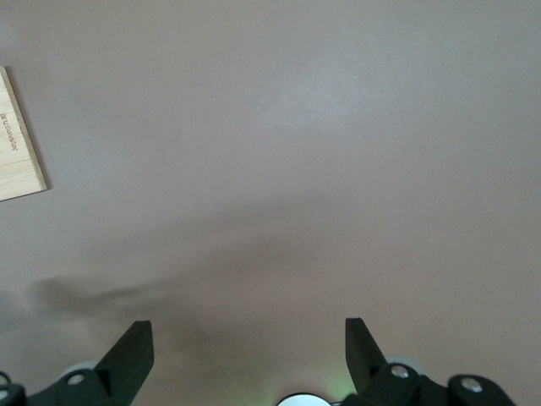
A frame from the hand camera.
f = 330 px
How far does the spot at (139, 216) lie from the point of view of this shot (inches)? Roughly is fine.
Looks like 26in.
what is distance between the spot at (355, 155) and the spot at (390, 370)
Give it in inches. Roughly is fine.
Around 21in, point to point.
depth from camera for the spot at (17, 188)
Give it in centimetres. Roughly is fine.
Estimated at 64cm.
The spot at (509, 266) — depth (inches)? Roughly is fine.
I'd estimate 25in.
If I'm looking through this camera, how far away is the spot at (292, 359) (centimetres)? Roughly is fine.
It's roughly 69cm from the lens.
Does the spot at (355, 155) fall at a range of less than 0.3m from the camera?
nope
